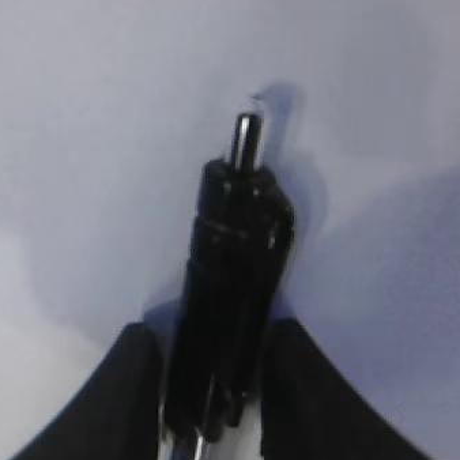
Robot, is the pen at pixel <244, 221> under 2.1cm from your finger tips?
no

